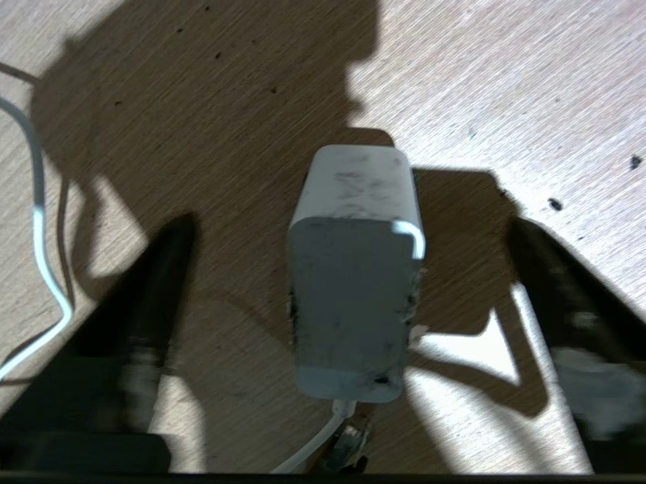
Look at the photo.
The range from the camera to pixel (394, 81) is 131mm.
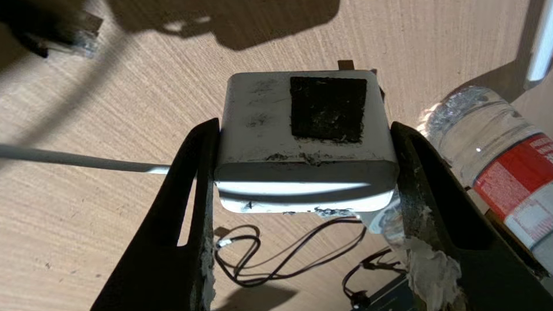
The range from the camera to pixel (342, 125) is 121mm.
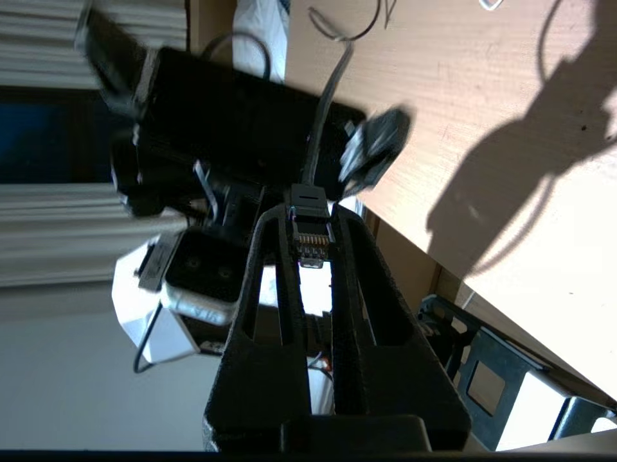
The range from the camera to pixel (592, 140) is 369mm.
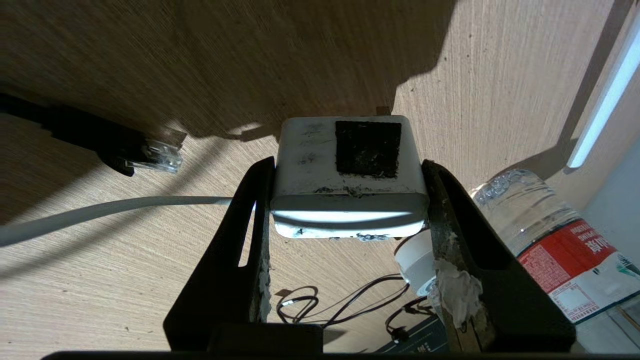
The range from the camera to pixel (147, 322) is 220mm.
